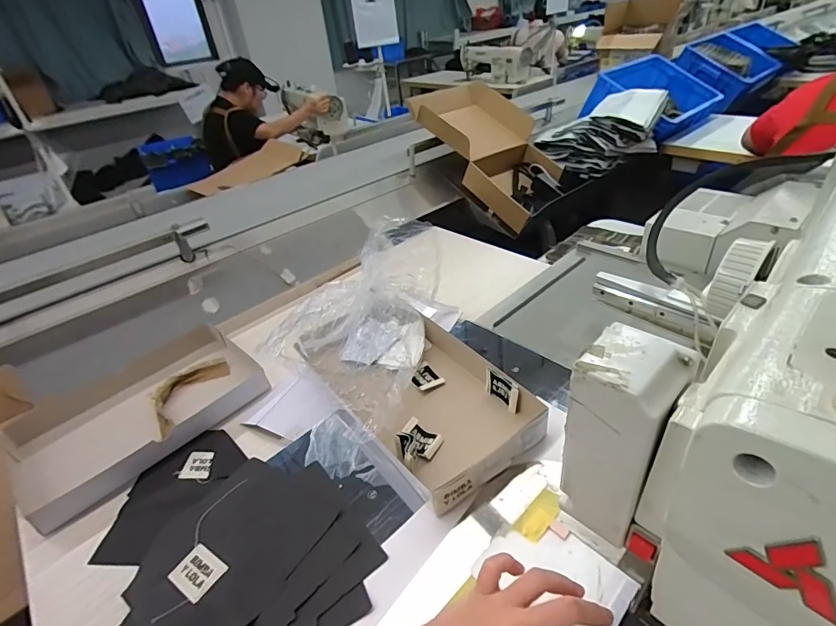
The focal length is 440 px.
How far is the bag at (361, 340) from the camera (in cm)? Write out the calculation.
Edge pixels: (435, 232), (322, 383)
Actual size ~ 24.1 cm
Size in pixels = sqrt((435 - 322)**2 + (383 - 232)**2) = 189 px
Distance = focal length * actual size / size in pixels = 440 * 24.1 / 189 = 56.1 cm
